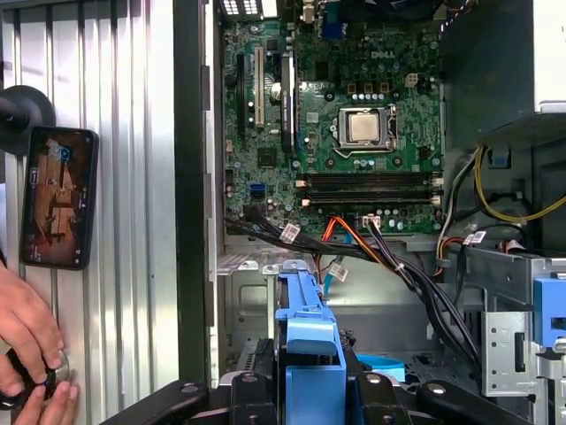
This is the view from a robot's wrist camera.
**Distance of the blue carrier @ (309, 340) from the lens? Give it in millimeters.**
Approx. 121 millimeters

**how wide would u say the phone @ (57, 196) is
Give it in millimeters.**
Approx. 83 millimeters

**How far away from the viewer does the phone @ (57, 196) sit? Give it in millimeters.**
Approx. 407 millimeters

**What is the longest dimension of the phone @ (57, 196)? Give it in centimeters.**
Approx. 16.4 centimeters

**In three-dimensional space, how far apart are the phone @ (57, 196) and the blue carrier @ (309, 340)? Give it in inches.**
Approx. 15.8 inches

